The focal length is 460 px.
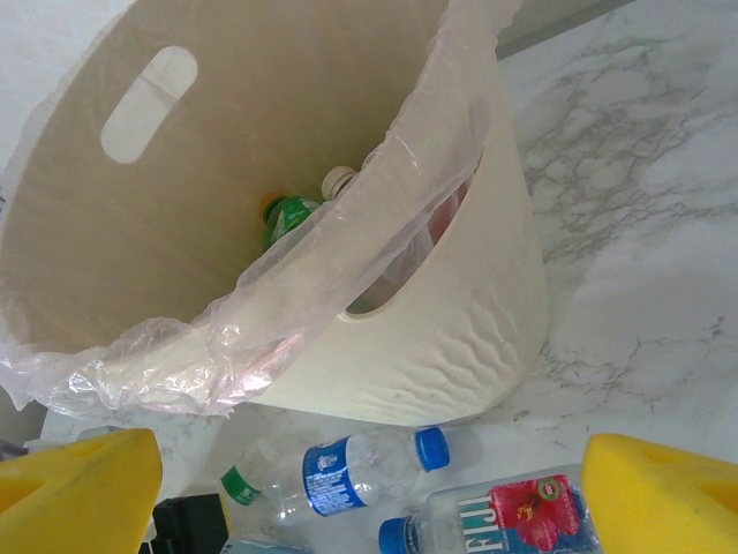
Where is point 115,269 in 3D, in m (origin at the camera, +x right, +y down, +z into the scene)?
(-0.156, -0.007, 0.279)

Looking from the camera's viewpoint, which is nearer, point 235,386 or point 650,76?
point 235,386

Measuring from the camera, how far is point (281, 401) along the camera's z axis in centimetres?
20.8

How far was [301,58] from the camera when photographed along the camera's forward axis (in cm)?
31.9

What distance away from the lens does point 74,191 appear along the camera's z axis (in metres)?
0.27

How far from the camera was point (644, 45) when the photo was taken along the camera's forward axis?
0.43 meters

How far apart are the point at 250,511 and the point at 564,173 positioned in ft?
1.46

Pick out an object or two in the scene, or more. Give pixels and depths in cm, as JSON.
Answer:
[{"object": "red-flower-labelled bottle", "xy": [507, 521], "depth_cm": 28.9}, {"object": "blue-labelled bottle", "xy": [347, 468], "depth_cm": 35.0}]

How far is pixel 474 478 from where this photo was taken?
0.36m

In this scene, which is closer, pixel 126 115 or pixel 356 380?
pixel 356 380

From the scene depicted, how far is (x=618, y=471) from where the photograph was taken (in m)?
0.08

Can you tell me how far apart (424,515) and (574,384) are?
0.496 ft

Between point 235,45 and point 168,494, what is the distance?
0.46 m

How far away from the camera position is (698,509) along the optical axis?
63 mm

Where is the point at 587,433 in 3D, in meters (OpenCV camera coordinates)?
(0.161, 0.113, 0.333)

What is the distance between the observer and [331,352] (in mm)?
168

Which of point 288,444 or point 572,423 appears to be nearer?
point 572,423

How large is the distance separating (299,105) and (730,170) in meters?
0.34
